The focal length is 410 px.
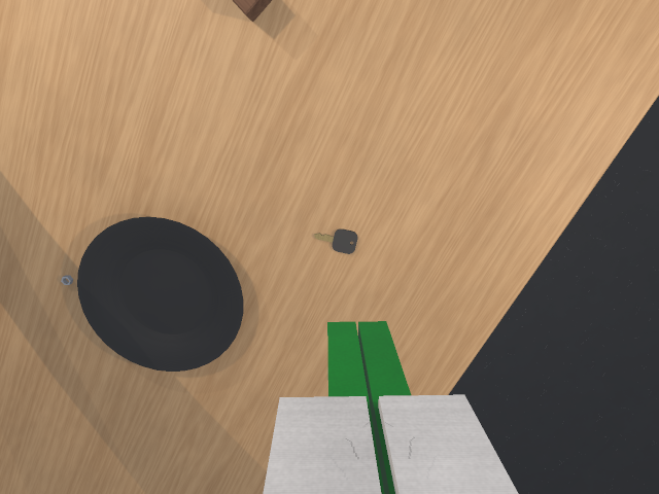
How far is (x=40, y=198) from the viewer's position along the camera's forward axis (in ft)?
1.40

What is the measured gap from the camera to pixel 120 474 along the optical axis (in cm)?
53.4

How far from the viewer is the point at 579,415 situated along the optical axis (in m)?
1.23

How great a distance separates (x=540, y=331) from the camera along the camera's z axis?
1.16 metres

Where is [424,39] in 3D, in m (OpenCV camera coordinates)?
(0.084, -0.182, 0.361)

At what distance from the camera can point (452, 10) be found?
0.35 m

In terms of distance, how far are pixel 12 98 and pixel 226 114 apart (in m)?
0.21

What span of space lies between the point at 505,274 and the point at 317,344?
0.699 ft

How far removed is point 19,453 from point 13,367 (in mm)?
132

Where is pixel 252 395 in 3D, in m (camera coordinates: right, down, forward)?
(-0.091, 0.176, 0.485)

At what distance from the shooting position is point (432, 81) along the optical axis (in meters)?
0.37

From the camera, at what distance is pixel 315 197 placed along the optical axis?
0.41m

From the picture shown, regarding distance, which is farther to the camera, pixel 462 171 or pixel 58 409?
pixel 58 409

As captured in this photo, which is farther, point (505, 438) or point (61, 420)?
point (505, 438)

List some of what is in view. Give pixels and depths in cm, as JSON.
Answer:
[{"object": "nut", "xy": [65, 281], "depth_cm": 45.1}, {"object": "plate", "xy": [160, 293], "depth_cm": 44.7}, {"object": "key", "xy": [341, 240], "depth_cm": 41.8}]

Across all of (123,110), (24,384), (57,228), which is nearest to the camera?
(123,110)

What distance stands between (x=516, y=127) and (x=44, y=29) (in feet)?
1.45

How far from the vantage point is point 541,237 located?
408 millimetres
